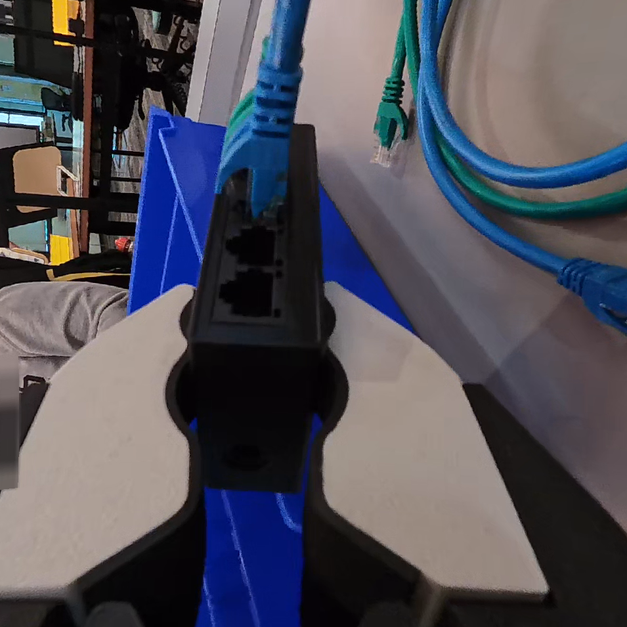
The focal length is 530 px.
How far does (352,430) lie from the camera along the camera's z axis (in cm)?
8.4

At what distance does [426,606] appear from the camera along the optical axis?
0.206 feet

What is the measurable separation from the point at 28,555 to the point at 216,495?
325 mm

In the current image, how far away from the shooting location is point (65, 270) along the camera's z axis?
4.145 feet

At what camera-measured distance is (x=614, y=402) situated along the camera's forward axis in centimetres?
17.8

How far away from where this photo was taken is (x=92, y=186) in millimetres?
2580

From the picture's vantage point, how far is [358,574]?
6.8 centimetres

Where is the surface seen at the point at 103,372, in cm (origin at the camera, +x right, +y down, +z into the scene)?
(-3.9, 1.1, 9.2)

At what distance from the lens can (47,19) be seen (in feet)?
8.44

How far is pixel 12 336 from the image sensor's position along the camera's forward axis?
106.2cm

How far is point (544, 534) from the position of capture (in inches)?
2.78

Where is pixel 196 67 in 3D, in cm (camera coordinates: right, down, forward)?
(-13.9, -28.1, 60.5)

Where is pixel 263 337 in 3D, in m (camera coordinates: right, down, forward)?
(-0.010, 0.004, 0.092)
